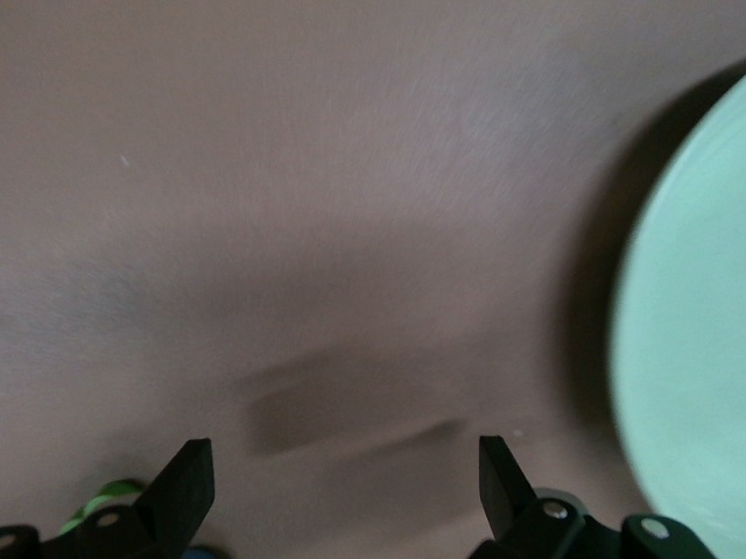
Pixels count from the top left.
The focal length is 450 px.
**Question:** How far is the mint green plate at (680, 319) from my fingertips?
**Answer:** Around 12.6 centimetres

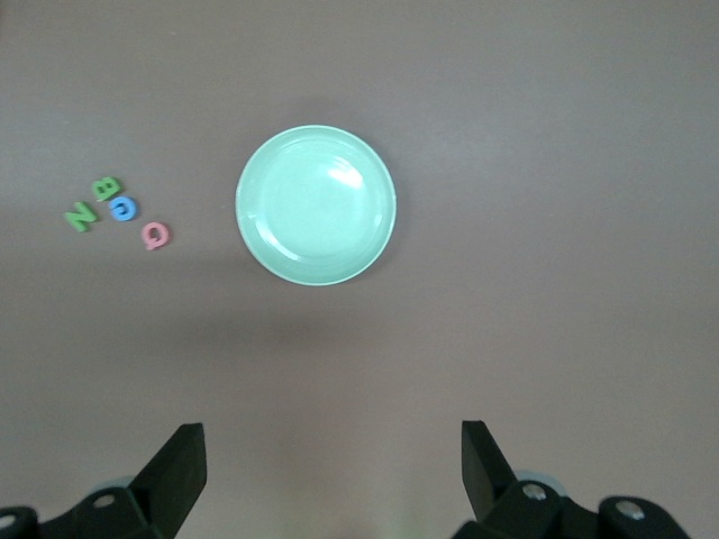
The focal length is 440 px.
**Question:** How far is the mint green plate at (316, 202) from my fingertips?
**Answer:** Around 42.8 centimetres

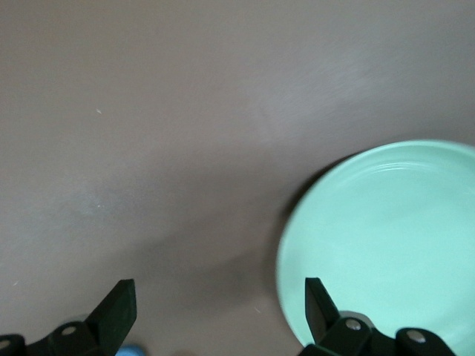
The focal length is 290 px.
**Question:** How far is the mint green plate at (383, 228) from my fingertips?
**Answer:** Around 15.4 centimetres

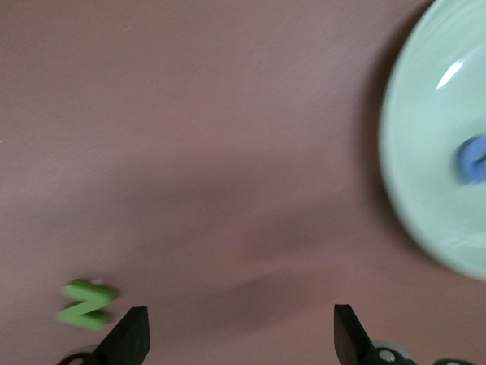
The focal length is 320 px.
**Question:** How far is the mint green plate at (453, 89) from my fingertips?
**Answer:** Around 18.7 centimetres

